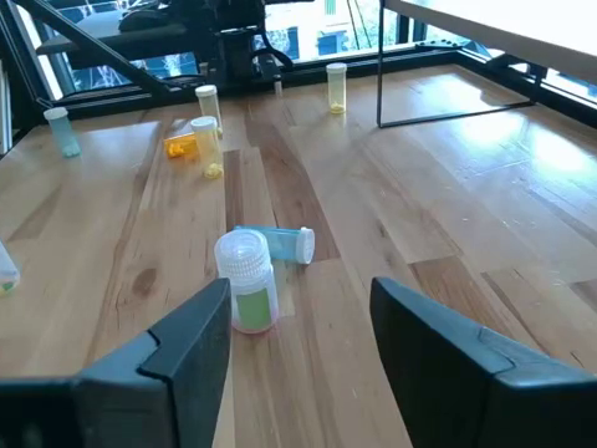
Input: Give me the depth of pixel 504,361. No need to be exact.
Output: 6 cm
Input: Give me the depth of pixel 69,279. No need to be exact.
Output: 31 cm
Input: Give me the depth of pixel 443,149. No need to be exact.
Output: 45 cm
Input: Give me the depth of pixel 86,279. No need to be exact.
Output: 31 cm
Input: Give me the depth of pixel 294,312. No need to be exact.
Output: 27 cm
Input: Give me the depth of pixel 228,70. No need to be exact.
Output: 65 cm
